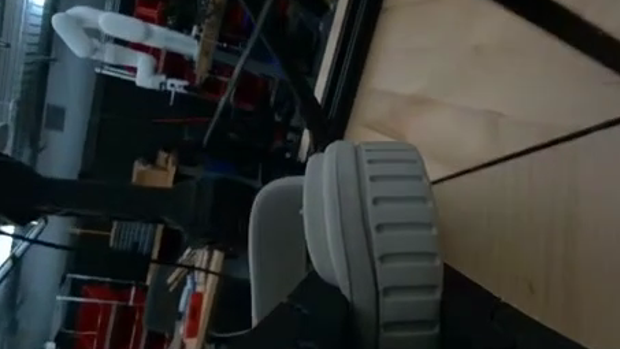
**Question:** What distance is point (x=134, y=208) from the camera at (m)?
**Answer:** About 0.552 m.

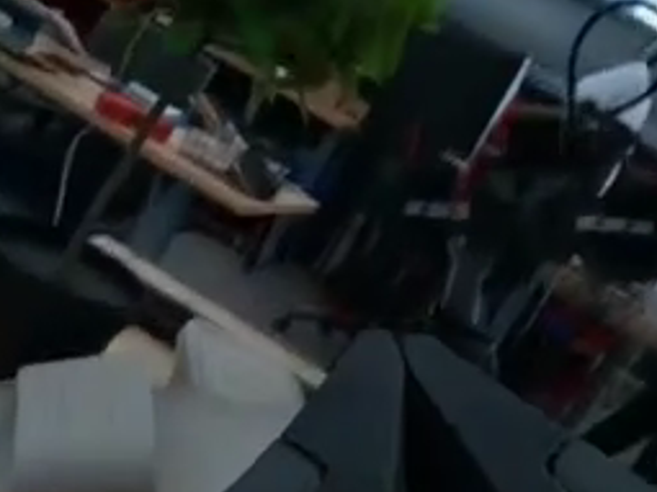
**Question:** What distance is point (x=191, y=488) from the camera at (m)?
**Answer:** About 0.483 m.

